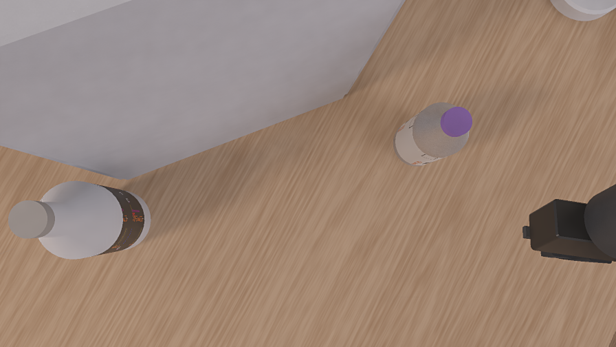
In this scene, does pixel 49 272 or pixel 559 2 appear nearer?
pixel 49 272

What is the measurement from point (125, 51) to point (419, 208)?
541 millimetres

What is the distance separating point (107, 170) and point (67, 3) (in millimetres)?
409

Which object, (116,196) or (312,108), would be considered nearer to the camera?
(116,196)

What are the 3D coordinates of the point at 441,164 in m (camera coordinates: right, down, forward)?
(0.177, -0.011, 0.808)

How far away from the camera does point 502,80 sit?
0.823 m

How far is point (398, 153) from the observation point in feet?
2.592

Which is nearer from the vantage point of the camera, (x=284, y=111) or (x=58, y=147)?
(x=58, y=147)

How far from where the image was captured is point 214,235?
78.1 centimetres

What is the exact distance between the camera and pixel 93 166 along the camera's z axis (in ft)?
1.998

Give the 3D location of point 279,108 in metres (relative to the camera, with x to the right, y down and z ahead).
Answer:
(-0.033, -0.074, 0.696)

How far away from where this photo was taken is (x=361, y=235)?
2.604 ft

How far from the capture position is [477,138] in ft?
2.671

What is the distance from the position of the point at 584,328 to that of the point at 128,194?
2.002ft

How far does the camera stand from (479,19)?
0.827m

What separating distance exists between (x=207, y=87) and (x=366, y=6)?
5.46 inches

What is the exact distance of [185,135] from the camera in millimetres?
635
